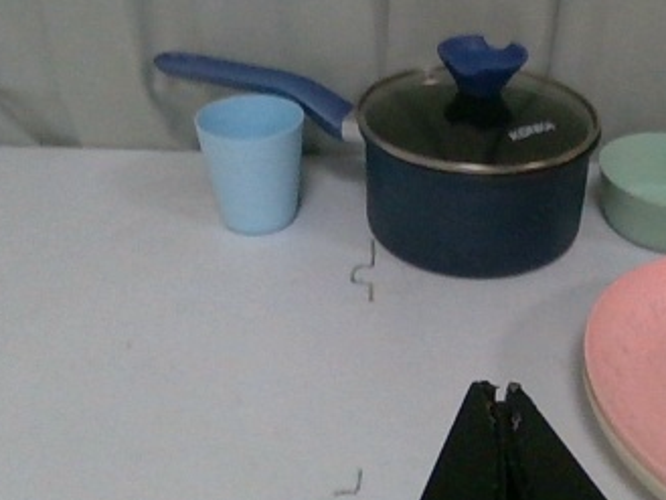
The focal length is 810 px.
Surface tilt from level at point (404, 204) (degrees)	85°
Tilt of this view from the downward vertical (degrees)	55°
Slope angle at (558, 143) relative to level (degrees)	15°
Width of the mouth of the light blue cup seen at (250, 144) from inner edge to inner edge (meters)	0.07 meters
